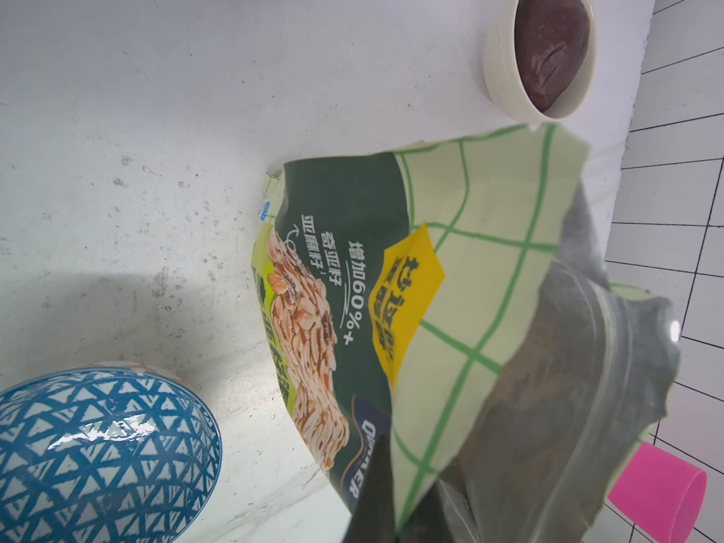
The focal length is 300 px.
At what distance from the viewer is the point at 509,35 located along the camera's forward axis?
0.732 ft

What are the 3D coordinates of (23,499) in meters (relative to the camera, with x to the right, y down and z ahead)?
(-0.171, 0.108, 0.169)

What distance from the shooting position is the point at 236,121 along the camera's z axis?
0.216m

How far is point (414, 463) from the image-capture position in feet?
0.217

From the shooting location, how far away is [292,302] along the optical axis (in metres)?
0.145

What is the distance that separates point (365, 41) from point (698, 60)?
1.625 ft

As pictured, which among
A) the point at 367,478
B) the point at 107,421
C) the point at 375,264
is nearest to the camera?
the point at 367,478

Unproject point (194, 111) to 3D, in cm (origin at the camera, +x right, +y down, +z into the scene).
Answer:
(-10.6, -9.6, 20.6)

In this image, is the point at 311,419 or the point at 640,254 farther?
the point at 640,254

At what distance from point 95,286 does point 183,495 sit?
0.132m

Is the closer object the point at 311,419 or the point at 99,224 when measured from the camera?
the point at 311,419

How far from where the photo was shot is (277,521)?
278 millimetres

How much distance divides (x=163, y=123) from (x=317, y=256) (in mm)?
154

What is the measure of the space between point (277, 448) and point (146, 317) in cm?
14.3

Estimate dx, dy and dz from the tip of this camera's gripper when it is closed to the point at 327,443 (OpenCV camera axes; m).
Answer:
(-0.021, 0.014, 0.029)

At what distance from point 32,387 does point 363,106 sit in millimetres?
257

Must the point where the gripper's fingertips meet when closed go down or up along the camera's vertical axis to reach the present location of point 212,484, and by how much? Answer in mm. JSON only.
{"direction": "down", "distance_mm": 72}

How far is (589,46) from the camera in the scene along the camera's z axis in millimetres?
247

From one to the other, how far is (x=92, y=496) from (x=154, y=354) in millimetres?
74

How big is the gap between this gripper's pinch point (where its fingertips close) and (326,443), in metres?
0.038

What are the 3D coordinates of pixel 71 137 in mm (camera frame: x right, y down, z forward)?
(-163, -71, 186)

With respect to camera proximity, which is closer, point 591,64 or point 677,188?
point 591,64

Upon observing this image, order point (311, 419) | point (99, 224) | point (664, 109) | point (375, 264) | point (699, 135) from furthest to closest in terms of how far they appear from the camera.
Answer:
point (664, 109) → point (699, 135) → point (99, 224) → point (311, 419) → point (375, 264)

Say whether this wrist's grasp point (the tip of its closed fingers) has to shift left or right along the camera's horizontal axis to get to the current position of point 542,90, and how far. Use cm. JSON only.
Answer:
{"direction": "right", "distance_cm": 14.6}

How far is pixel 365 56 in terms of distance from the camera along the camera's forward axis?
0.792ft

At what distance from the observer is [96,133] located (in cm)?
19.0

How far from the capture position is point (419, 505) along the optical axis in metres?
0.063
